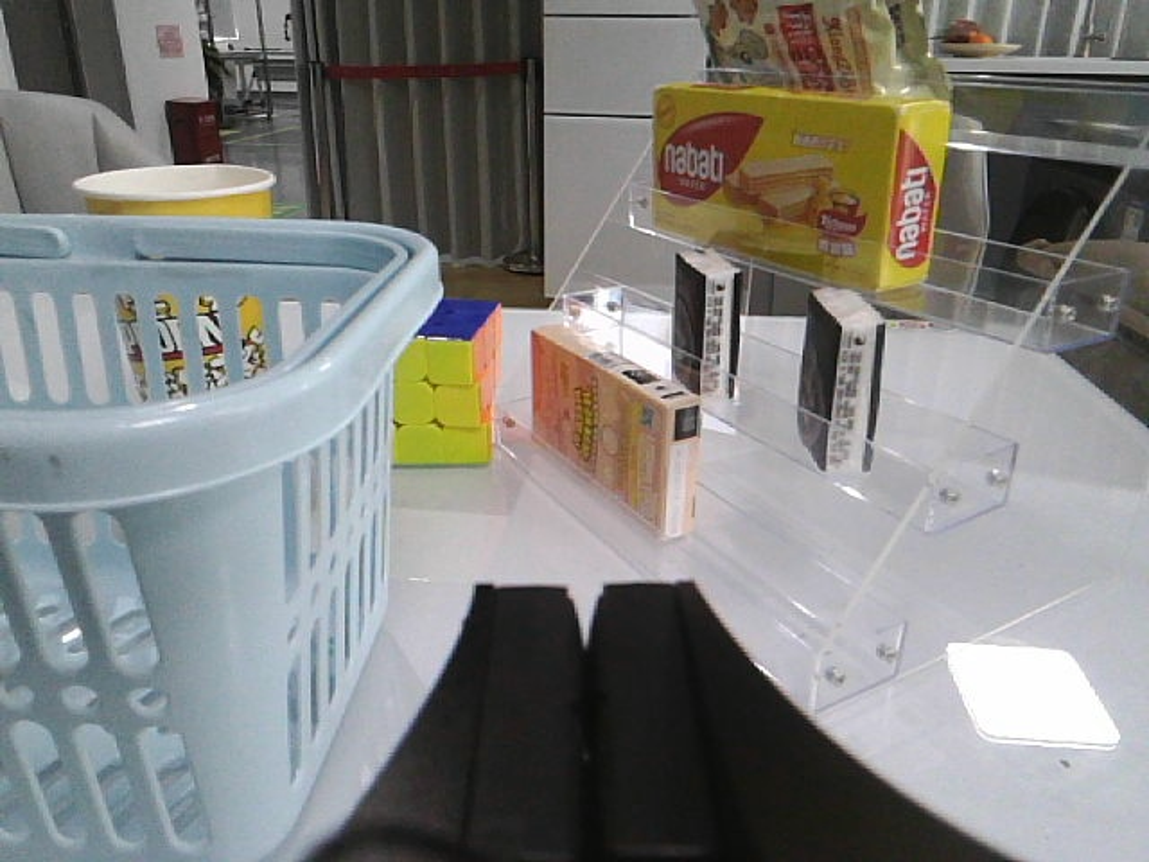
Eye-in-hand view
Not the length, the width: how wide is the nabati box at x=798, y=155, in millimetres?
It measures about 89 millimetres.
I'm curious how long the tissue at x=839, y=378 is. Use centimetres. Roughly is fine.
I'd guess 9 centimetres.
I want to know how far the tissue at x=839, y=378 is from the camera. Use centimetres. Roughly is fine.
Depth: 40 centimetres.
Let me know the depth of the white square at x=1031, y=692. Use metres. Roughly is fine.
Around 0.39 metres.
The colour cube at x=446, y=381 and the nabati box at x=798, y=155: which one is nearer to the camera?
The nabati box is closer to the camera.
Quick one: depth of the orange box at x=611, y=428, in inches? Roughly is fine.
The camera is 20 inches from the orange box at x=611, y=428.
